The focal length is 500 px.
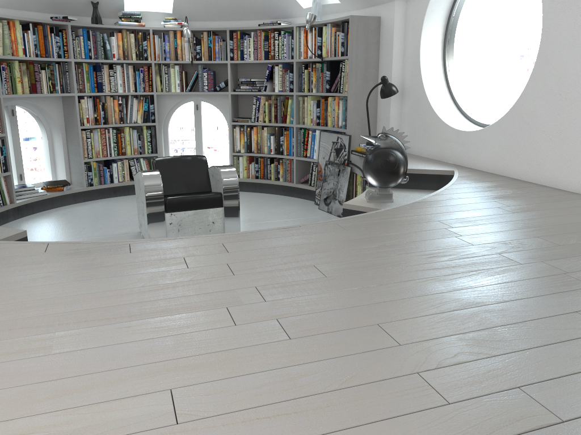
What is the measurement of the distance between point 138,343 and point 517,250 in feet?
5.24

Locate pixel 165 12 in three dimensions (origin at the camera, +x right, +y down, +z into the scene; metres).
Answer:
(-1.56, -2.39, 6.30)

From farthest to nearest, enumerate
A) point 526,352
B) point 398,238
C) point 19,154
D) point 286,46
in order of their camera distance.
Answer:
point 19,154, point 286,46, point 398,238, point 526,352

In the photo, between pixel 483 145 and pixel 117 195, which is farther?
pixel 117 195

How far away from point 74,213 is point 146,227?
5.49 feet

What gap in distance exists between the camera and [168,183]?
467 cm

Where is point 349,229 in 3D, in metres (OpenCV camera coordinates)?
(0.29, 0.13, 2.46)

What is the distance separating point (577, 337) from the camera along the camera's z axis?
1416 mm

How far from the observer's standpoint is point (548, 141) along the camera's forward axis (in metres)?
3.44

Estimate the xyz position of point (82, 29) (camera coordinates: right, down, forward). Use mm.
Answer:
(-2379, -1986, 5754)

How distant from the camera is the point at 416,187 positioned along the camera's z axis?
421 cm

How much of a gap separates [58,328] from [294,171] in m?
4.84

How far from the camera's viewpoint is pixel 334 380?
1211mm

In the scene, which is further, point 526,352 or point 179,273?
point 179,273

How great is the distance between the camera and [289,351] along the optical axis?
134 cm

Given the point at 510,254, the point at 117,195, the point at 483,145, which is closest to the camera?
the point at 510,254

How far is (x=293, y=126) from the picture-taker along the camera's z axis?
607cm

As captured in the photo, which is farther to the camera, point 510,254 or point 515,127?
point 515,127

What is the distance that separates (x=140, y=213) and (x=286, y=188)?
2.18 meters

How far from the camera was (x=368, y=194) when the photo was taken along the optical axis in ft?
12.4

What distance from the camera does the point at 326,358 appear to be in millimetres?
1311

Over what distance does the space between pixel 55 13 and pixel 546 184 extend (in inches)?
214

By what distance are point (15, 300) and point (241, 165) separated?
4971mm
